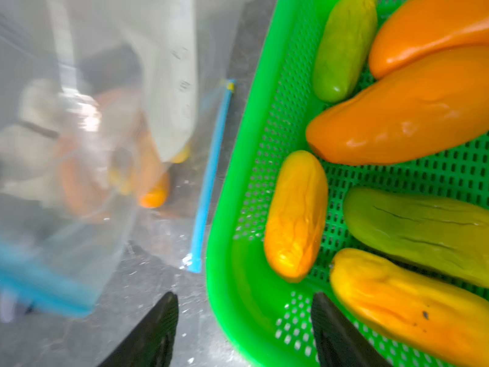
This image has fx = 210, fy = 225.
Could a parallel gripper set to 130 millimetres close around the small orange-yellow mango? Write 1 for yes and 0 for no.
1
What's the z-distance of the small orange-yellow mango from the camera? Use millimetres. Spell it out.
one hundred eighty-nine millimetres
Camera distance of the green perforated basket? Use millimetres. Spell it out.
one hundred seventy-five millimetres
